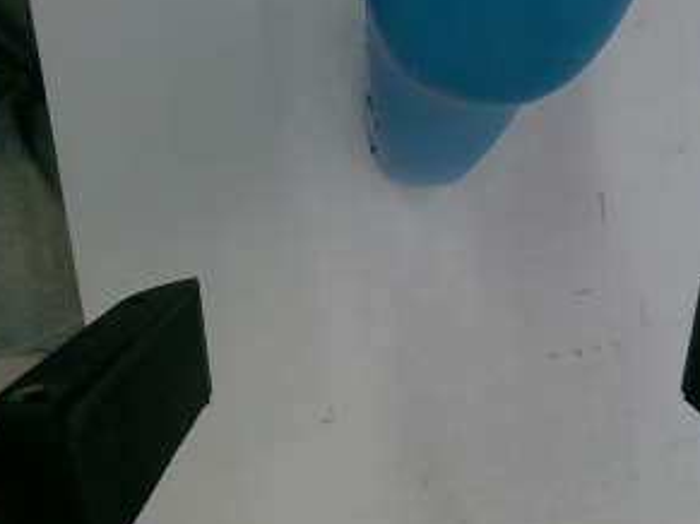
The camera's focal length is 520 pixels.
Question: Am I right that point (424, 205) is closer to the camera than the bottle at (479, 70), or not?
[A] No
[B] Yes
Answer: A

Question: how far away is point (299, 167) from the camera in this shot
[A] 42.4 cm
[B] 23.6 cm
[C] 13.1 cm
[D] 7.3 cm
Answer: B

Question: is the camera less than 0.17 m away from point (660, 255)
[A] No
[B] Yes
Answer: A

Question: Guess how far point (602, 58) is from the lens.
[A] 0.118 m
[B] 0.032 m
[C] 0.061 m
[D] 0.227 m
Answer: D

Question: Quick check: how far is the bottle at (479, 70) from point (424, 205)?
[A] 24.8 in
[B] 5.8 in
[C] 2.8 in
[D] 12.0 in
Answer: B

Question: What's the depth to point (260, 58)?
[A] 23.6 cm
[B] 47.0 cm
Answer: A

